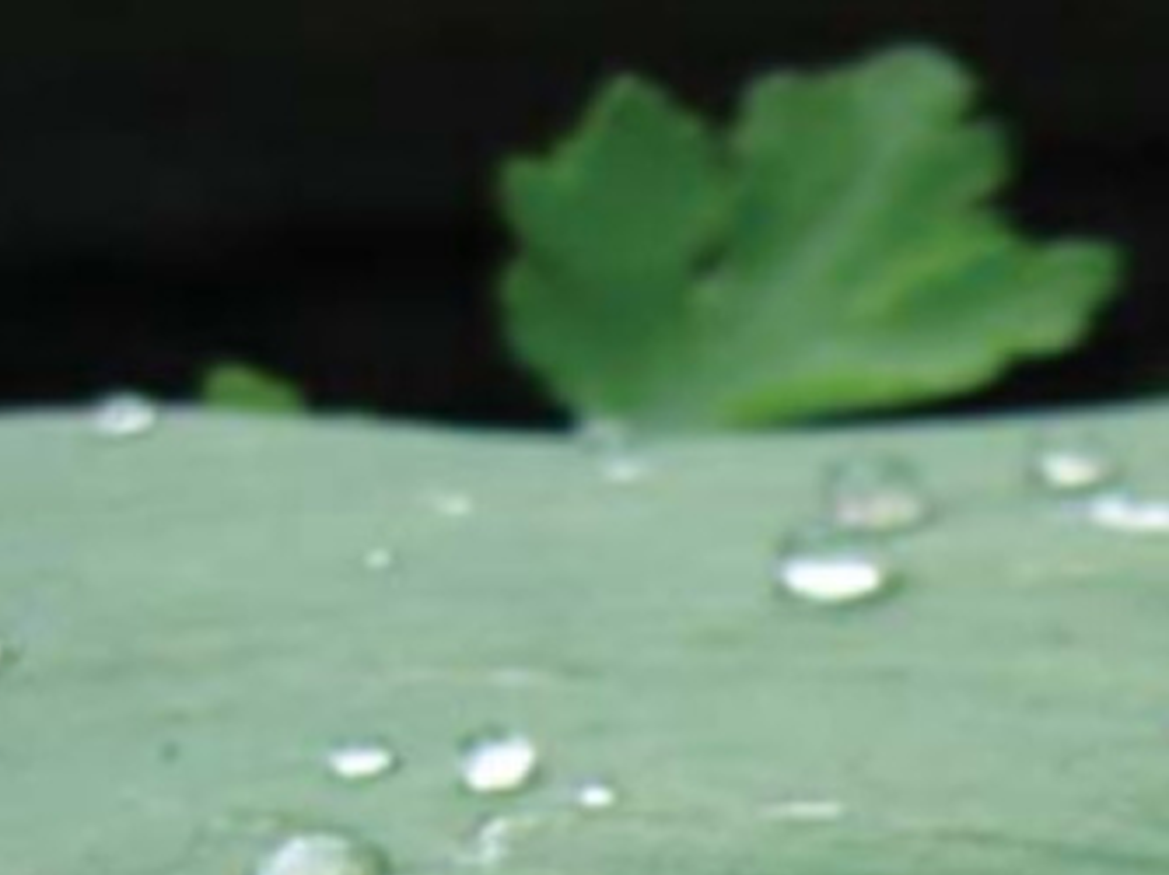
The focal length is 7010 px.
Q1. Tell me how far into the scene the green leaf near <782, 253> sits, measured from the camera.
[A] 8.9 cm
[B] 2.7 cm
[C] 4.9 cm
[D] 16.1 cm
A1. [D]

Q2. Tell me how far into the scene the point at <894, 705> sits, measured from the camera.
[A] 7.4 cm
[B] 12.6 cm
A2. [B]

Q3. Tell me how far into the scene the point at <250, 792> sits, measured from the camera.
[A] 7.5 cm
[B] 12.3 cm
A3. [B]

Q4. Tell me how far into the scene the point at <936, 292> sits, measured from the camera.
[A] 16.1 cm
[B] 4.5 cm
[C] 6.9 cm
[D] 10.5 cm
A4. [A]

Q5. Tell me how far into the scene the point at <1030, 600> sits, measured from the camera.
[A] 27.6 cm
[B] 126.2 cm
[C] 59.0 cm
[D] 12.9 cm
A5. [D]

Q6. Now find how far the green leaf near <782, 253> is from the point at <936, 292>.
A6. 0.4 cm.

